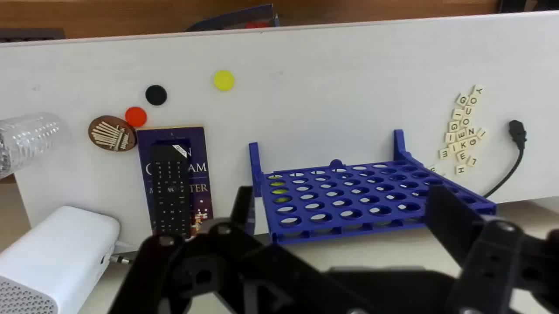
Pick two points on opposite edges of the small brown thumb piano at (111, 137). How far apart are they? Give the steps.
True span: about 5.5 cm
Edge pixels: (109, 150), (116, 117)
Span in pixels = sqrt((116 - 109)^2 + (150 - 117)^2) = 34 px
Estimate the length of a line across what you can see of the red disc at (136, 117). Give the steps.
True span: about 3.4 cm
Edge pixels: (124, 117), (146, 117)
Span in pixels = 146 - 124 = 22 px
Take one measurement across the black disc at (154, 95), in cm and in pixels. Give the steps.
True span: about 3.4 cm
Edge pixels: (145, 95), (167, 95)
Span in pixels = 167 - 145 = 22 px
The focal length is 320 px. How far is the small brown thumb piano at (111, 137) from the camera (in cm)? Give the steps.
Distance from the camera = focal length * true span / span in pixels = 320 * 5.5 / 34 = 51.8 cm
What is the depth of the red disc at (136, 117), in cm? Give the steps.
Distance from the camera = focal length * true span / span in pixels = 320 * 3.4 / 22 = 49.5 cm
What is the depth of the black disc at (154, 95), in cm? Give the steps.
Distance from the camera = focal length * true span / span in pixels = 320 * 3.4 / 22 = 49.5 cm
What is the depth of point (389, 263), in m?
0.594
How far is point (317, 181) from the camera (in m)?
0.480
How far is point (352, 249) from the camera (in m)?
0.641
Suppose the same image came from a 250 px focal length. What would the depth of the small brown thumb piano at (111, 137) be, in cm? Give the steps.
Distance from the camera = focal length * true span / span in pixels = 250 * 5.5 / 34 = 40.4 cm
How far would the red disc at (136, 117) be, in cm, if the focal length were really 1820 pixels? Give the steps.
Distance from the camera = focal length * true span / span in pixels = 1820 * 3.4 / 22 = 281.3 cm
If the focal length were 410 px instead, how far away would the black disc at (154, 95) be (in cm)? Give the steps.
Distance from the camera = focal length * true span / span in pixels = 410 * 3.4 / 22 = 63.4 cm
